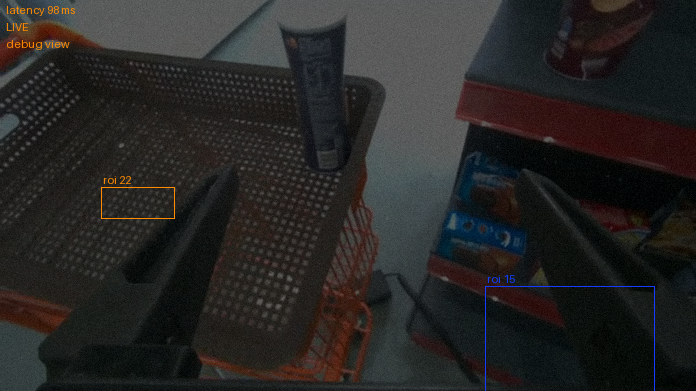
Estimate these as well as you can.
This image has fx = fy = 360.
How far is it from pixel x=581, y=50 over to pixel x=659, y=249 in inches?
20 inches
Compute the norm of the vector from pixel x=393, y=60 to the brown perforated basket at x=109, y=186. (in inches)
66 inches
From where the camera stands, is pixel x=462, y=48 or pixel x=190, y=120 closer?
pixel x=190, y=120
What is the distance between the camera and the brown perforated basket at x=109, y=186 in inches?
19 inches
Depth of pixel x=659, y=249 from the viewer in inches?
25 inches
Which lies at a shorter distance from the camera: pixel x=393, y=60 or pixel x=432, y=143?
pixel x=432, y=143
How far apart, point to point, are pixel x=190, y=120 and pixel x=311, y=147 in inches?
10 inches
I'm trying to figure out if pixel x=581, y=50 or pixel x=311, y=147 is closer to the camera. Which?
pixel x=581, y=50
